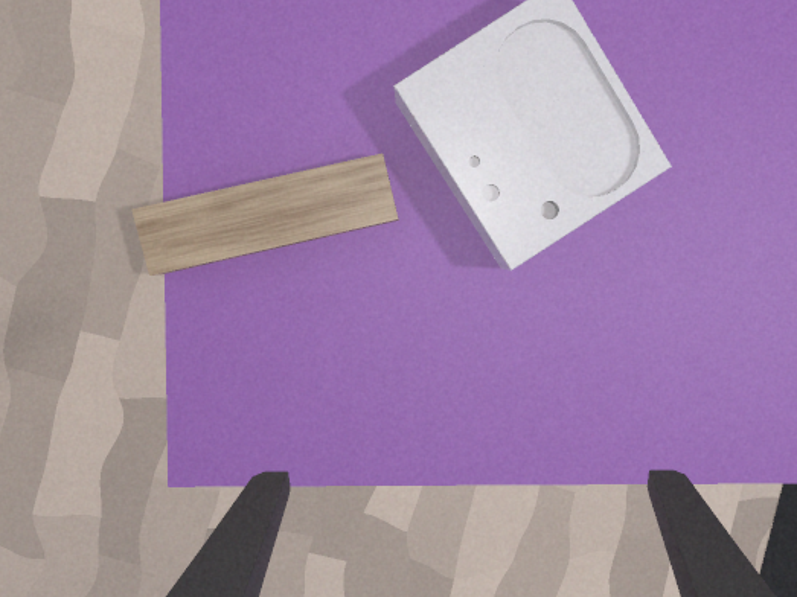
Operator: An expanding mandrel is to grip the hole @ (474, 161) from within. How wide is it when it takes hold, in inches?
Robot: 0.2
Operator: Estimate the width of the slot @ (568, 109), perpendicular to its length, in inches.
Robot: 1.9
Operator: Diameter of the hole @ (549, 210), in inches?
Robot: 0.4
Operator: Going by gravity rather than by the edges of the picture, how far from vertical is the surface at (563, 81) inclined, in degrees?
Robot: 90
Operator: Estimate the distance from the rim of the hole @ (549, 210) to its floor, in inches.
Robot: 0.4
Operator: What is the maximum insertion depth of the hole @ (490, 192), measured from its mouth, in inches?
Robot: 0.2
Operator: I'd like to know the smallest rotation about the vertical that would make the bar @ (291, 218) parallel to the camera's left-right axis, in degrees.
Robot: 13
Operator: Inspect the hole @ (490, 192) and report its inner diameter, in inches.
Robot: 0.3
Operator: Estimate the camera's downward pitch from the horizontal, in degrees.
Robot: 86
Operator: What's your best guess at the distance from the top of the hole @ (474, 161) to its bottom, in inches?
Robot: 0.2
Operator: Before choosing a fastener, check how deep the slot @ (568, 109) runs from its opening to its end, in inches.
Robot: 0.2
